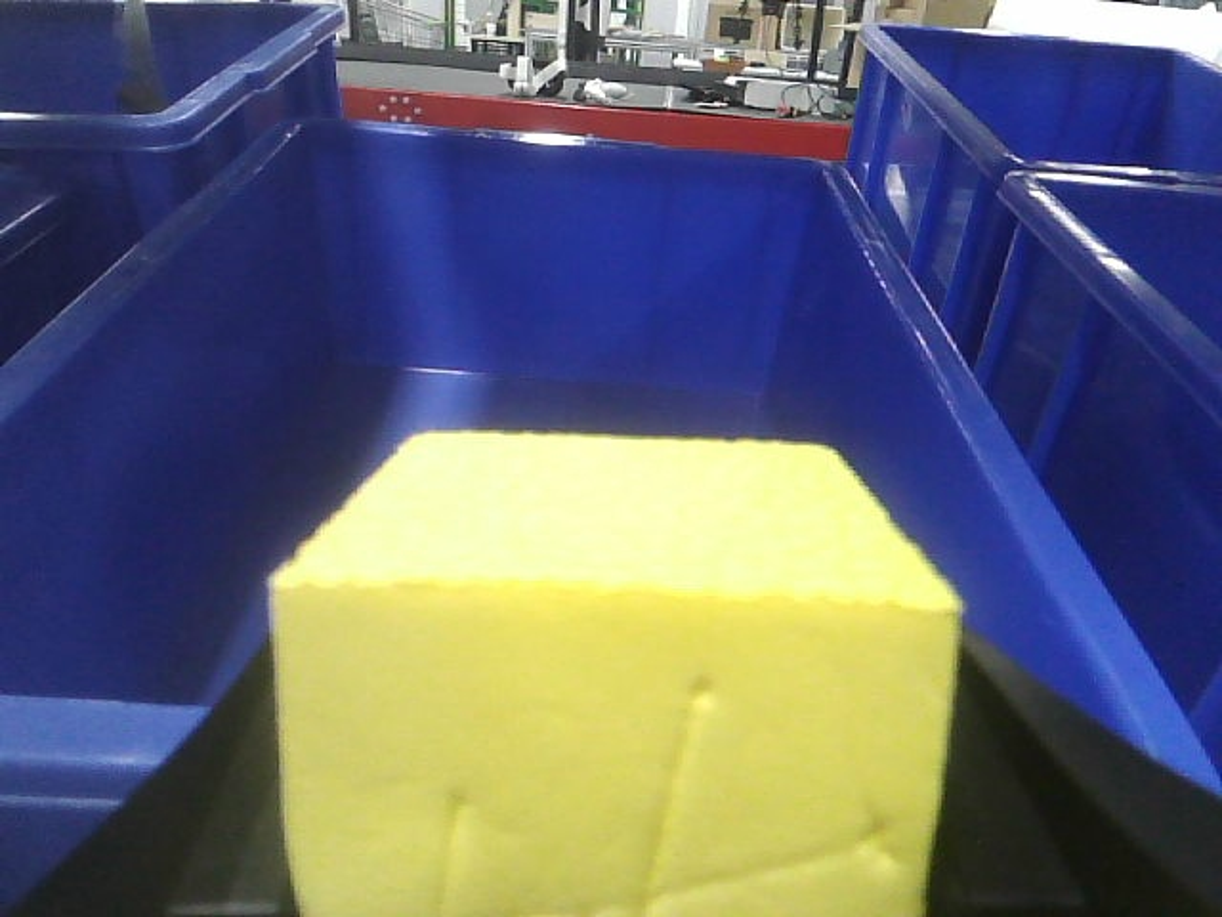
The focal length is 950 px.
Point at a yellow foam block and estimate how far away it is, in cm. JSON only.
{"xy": [600, 677], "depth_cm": 7.1}
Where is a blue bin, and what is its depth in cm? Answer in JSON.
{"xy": [354, 295], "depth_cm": 64.4}
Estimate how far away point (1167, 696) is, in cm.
24.3
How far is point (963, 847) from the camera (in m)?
0.081
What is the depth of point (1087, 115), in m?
1.009
